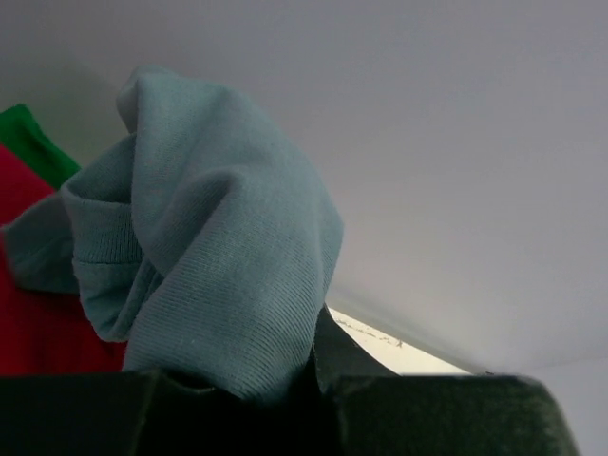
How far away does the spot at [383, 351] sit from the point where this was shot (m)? 0.592
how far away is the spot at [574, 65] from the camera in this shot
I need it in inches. 9.9
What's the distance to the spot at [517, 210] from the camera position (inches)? 15.1
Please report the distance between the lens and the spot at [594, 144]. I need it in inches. 12.2
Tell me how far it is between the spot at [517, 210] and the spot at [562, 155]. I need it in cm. 7.9
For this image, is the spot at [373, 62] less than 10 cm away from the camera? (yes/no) no
